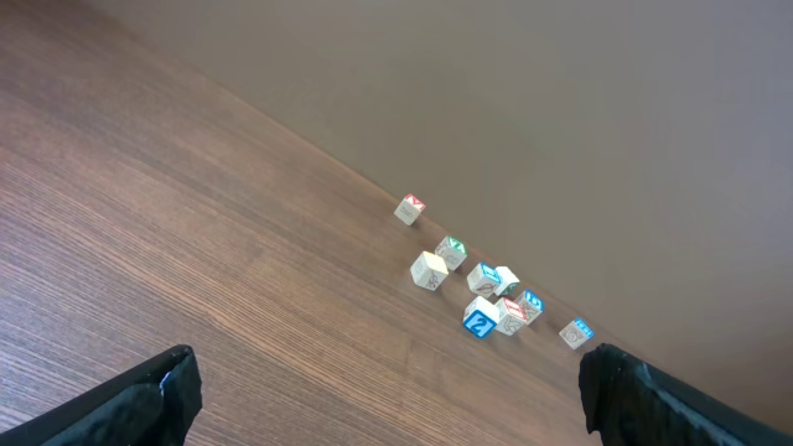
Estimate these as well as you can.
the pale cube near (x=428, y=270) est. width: 3.9 cm.
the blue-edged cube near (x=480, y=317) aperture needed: 3.7 cm.
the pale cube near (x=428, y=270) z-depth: 46.4 cm.
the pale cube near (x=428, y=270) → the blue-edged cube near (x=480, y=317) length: 7.8 cm.
